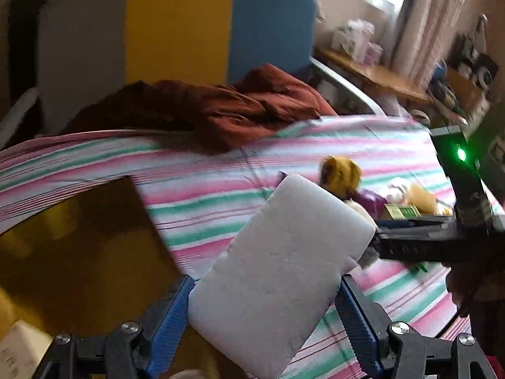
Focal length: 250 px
Query: How wide does the hand have to open to take the white sponge in inches? No need to be exact.
Result: I'd say 2 in.
Query: How far back from the lens is the gold-lined box in inches? No need to be exact.
Result: The depth is 9 in.
Query: distance from the rust blanket located at column 224, row 107 to the white sponge located at column 276, row 276 in inches? No need to be exact.
Result: Estimated: 13 in.
Query: Give the depth of the striped bed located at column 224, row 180 relative to the camera. Answer in inches. No need to be exact.
Result: Roughly 13 in.
